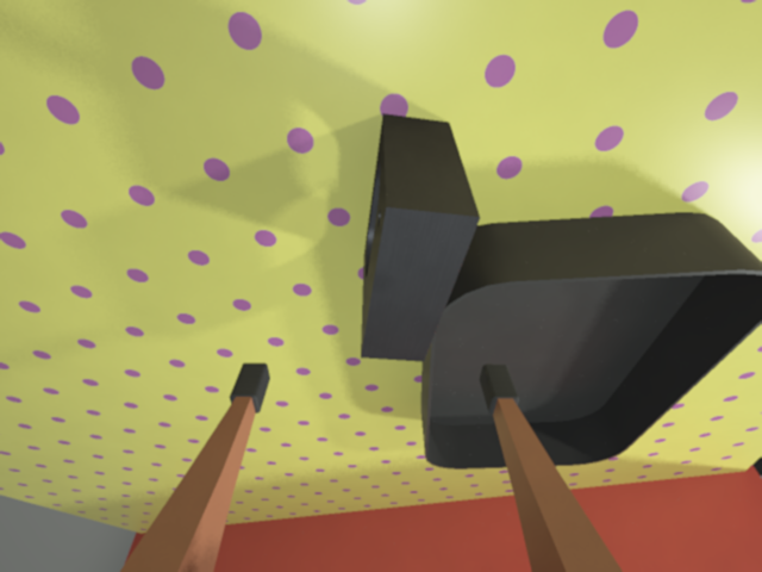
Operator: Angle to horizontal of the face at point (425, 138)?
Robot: 90 deg
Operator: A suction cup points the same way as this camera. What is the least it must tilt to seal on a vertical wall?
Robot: 44 deg
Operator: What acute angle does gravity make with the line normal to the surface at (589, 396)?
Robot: 0 deg
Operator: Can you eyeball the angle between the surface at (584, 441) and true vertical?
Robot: 0 deg
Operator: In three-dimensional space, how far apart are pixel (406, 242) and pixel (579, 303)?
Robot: 17 cm
